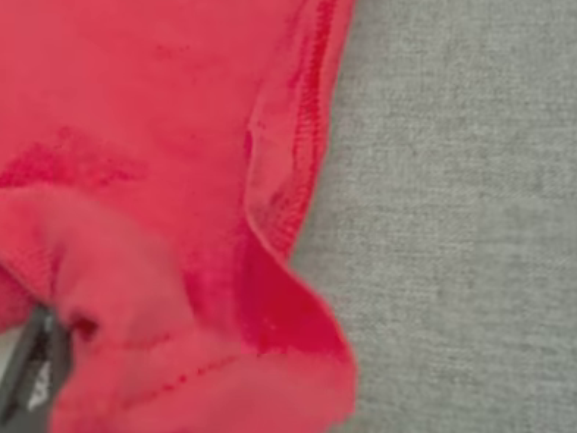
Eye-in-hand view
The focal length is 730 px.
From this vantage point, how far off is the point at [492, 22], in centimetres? 22.5 cm
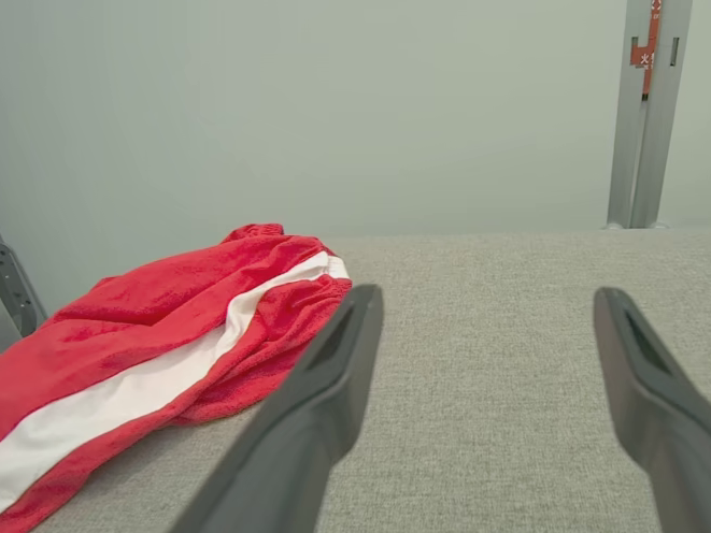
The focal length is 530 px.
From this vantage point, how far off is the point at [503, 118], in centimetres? 69.5 cm
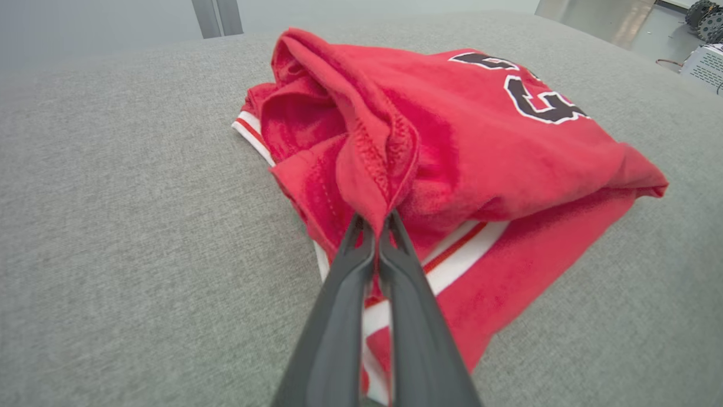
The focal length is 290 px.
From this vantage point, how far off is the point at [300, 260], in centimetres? 12.9 cm
